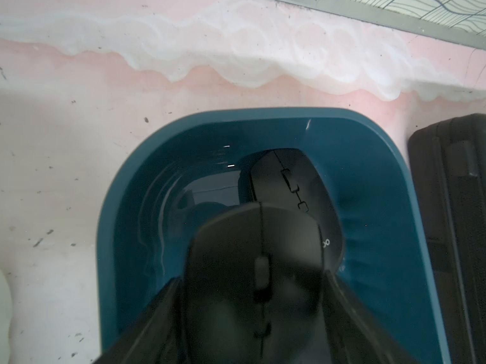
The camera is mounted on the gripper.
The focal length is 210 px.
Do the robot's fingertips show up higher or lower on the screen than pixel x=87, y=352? higher
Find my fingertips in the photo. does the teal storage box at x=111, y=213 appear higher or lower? higher
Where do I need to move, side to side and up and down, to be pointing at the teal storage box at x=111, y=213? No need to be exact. left by 5 centimeters and up by 4 centimeters
